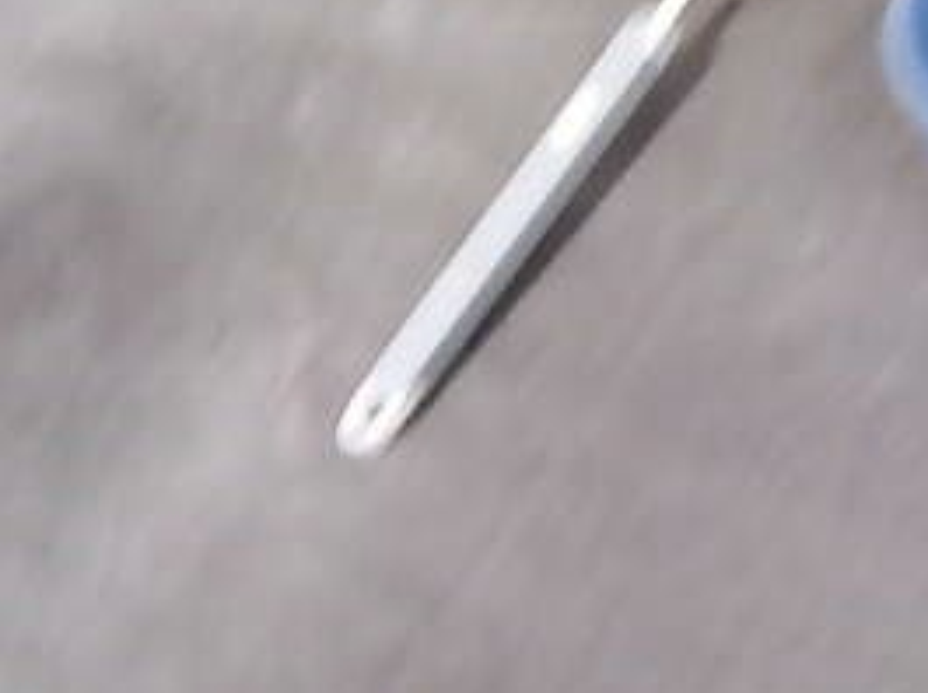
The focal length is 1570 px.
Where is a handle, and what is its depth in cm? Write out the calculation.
Pixel: (635, 57)
Edge pixels: (347, 452), (668, 10)
Size in pixels = sqrt((668 - 347)^2 + (452 - 10)^2) = 546 px
Physical size: about 17.0 cm
Depth = focal length * physical size / size in pixels = 1570 * 17.0 / 546 = 48.9 cm
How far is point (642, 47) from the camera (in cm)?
48.8
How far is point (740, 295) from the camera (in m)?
0.454
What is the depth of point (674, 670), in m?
0.404
